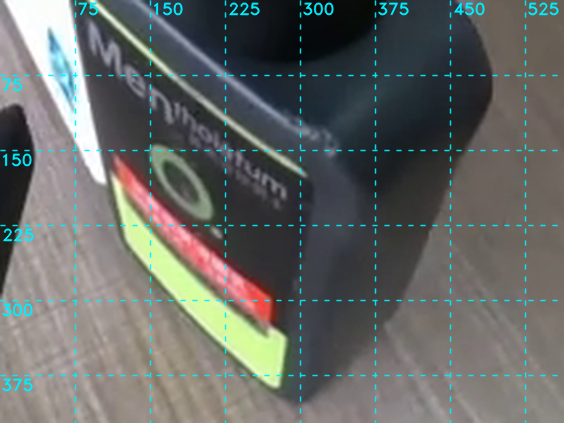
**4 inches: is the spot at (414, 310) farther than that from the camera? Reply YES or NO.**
YES

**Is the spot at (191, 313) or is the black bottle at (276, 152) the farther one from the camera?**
spot at (191, 313)

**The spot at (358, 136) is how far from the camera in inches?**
4.6

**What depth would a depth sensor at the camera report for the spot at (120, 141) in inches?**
6.2

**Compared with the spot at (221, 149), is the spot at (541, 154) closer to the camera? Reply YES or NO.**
NO

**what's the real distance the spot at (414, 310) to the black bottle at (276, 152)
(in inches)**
3.8

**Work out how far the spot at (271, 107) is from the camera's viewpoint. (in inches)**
4.6

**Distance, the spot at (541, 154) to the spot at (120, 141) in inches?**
5.0

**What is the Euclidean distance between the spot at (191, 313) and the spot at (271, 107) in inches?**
3.3

